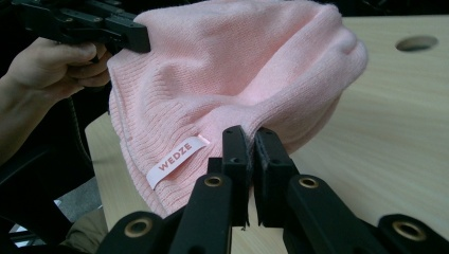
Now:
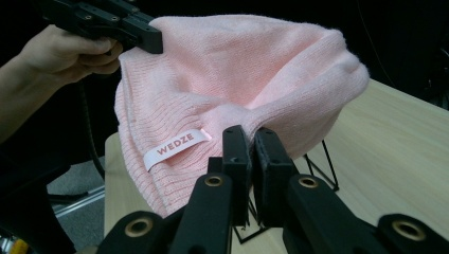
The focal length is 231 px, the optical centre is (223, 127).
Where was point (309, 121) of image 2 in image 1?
moved
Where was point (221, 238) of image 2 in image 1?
on the gripper
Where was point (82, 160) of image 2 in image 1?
[75, 185]
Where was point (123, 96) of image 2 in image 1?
moved
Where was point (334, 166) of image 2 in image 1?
hidden
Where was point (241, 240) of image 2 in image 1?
hidden
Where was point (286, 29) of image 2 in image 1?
moved
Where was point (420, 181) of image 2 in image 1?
hidden
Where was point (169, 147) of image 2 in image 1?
moved
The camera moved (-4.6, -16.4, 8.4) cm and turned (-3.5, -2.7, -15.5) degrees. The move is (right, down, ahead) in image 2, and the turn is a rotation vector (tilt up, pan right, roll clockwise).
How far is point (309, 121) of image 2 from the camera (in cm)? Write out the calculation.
Same point in image 1: it moved, so can't triangulate
Depth by eye ≈ 13.8 cm
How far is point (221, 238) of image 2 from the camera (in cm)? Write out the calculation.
Same point in image 1: it moves with the camera, so can't triangulate
Depth by eye ≈ 4.9 cm
